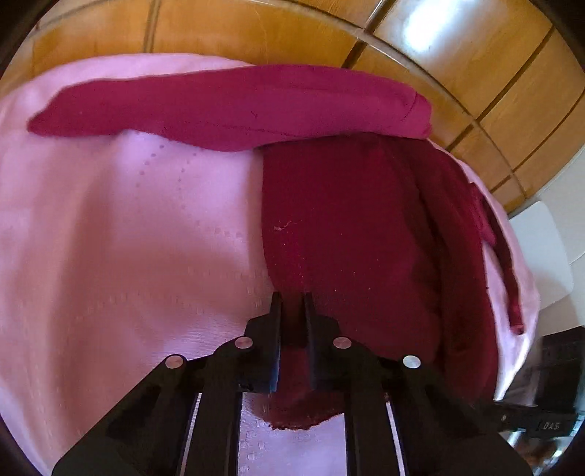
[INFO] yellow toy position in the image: not in the image
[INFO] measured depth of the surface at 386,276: 13.8 centimetres
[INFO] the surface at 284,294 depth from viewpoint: 11.9 centimetres
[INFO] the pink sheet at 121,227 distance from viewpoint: 11.4 centimetres
